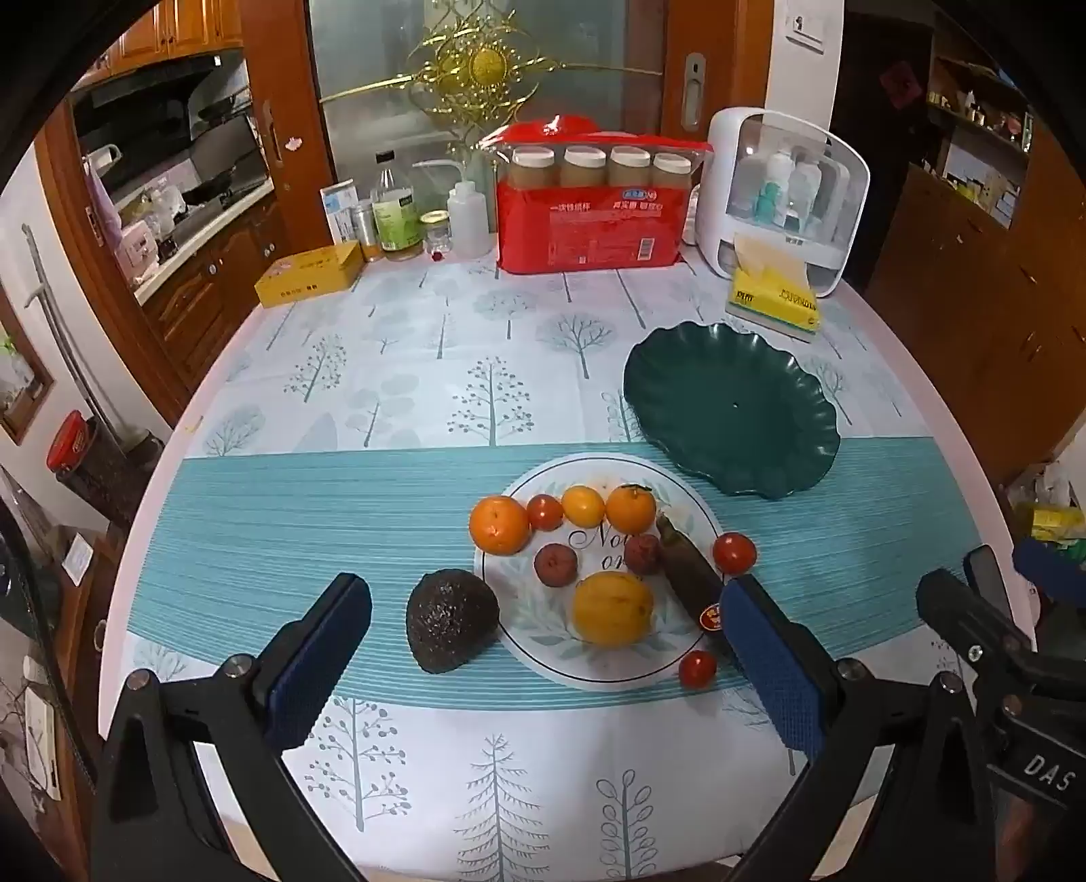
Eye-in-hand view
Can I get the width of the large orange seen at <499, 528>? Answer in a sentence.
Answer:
Edge to edge, the large orange seen at <499, 528> spans 4.5 centimetres.
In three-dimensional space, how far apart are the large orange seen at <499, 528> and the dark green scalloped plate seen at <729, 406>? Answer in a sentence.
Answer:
The distance from the large orange seen at <499, 528> to the dark green scalloped plate seen at <729, 406> is 27.1 centimetres.
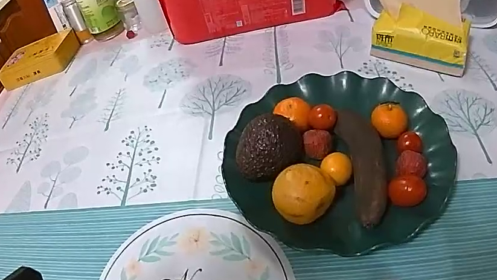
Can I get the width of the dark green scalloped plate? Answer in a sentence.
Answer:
Edge to edge, the dark green scalloped plate spans 23.9 centimetres.
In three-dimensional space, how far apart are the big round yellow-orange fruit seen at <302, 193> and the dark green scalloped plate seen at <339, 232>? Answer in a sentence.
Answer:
The distance from the big round yellow-orange fruit seen at <302, 193> to the dark green scalloped plate seen at <339, 232> is 5.3 centimetres.
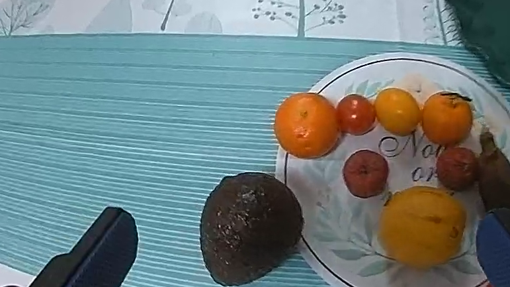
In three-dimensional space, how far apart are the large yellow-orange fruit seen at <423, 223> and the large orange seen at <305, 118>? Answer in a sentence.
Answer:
The distance from the large yellow-orange fruit seen at <423, 223> to the large orange seen at <305, 118> is 10.2 centimetres.
